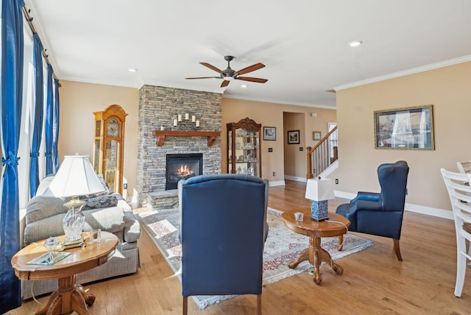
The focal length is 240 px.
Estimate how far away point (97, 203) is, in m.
2.496
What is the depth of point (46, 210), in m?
2.137
